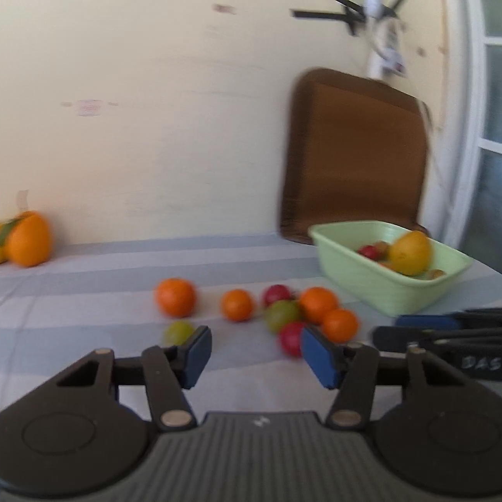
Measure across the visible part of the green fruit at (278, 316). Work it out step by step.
Physical size ≈ 3.2 cm
Endpoints: (266, 323), (298, 305)
Apparent size = √((298 − 266)² + (323 − 305)²) = 37 px
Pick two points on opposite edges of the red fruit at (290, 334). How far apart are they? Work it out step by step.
Physical size ≈ 2.6 cm
Endpoints: (289, 355), (292, 322)
Apparent size = √((292 − 289)² + (355 − 322)²) = 33 px
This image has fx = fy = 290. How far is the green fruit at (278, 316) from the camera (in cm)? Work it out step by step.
Depth = focal length × physical size ÷ apparent size = 290 × 3.2 ÷ 37 = 25.1 cm
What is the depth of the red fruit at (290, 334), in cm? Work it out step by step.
Depth = focal length × physical size ÷ apparent size = 290 × 2.6 ÷ 33 = 22.8 cm
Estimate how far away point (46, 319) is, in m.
0.22
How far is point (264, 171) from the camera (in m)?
0.48
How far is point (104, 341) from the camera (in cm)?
21.2
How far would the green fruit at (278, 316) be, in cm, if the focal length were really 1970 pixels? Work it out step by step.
Depth = focal length × physical size ÷ apparent size = 1970 × 3.2 ÷ 37 = 170.4 cm
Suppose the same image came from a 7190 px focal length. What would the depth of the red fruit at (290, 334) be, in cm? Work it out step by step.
Depth = focal length × physical size ÷ apparent size = 7190 × 2.6 ÷ 33 = 566.5 cm
